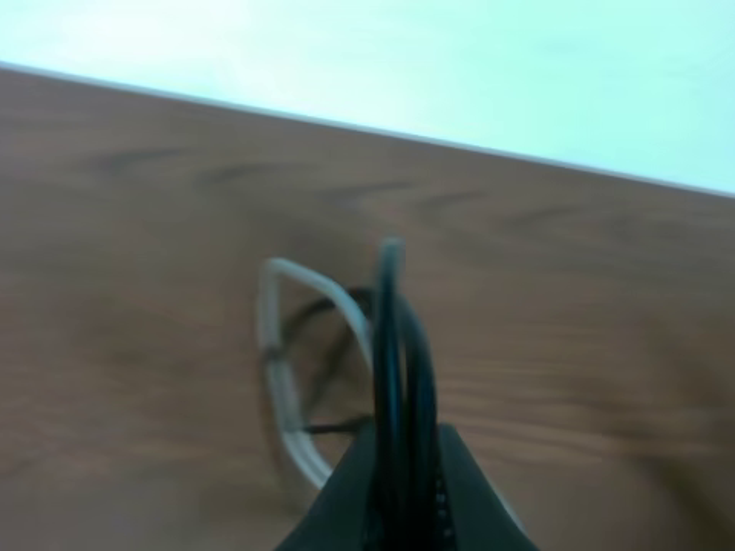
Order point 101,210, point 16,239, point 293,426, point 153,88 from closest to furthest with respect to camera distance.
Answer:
point 293,426 → point 16,239 → point 101,210 → point 153,88

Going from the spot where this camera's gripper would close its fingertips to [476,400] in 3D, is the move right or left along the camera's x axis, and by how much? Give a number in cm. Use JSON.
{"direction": "right", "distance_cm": 8.7}

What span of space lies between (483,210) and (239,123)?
265 mm

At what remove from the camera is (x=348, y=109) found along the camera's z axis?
528 mm

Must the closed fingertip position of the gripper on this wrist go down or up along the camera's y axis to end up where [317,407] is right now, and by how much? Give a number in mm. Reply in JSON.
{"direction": "down", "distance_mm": 68}

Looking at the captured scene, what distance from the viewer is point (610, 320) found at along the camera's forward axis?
1.608 ft

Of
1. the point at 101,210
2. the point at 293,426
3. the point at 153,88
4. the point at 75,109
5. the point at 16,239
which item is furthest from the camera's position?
the point at 153,88

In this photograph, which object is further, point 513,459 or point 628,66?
point 628,66

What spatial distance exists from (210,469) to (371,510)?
1.037ft

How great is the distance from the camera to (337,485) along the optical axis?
0.070m

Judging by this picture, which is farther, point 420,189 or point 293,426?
point 420,189

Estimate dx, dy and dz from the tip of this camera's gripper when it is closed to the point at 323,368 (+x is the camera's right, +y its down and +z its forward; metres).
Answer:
(-0.041, 0.040, 0.308)

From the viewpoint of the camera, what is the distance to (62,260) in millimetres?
400

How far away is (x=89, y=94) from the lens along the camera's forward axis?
0.484 m

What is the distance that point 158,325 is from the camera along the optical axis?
1.286ft

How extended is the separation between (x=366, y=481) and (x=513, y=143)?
1.835ft

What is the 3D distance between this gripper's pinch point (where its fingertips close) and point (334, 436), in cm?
29.8

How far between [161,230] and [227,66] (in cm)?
17.5

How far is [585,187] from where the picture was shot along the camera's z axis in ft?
1.908

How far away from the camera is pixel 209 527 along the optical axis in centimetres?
33.3

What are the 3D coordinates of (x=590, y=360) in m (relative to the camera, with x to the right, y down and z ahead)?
(0.215, 0.082, 0.462)

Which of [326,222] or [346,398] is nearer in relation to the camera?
[346,398]

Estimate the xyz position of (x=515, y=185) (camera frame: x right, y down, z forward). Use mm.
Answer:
(169, -102, 555)

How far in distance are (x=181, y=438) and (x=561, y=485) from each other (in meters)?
0.296

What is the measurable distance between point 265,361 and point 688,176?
58.6cm

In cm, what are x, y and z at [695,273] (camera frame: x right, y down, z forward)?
(38.8, -0.3, 55.4)

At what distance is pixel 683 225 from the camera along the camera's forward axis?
1.938 ft
